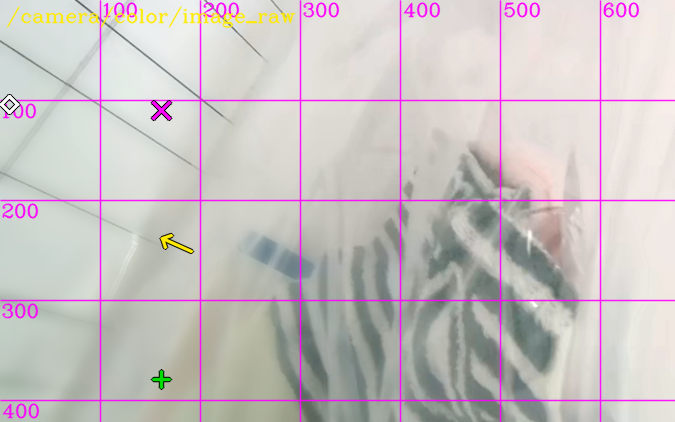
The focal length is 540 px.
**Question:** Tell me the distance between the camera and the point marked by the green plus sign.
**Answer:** 21 inches

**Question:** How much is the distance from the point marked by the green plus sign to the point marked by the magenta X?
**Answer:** 9 inches

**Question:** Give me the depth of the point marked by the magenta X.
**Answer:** 24 inches

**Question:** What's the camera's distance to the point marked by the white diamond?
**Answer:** 20 inches

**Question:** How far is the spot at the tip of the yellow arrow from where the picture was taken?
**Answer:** 24 inches

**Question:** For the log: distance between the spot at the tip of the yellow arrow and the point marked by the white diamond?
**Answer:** 6 inches

